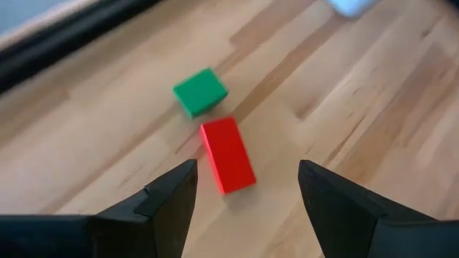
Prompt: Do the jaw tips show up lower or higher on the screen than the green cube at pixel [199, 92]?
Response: lower

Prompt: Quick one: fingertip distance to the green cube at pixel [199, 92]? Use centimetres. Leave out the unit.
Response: 10.7

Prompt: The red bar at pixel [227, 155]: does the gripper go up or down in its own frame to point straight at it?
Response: down

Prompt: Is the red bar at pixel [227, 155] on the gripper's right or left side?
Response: left

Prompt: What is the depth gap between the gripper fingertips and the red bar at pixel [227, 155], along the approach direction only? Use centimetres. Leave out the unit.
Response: 7.8

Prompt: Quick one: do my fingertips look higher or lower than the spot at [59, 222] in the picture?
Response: higher

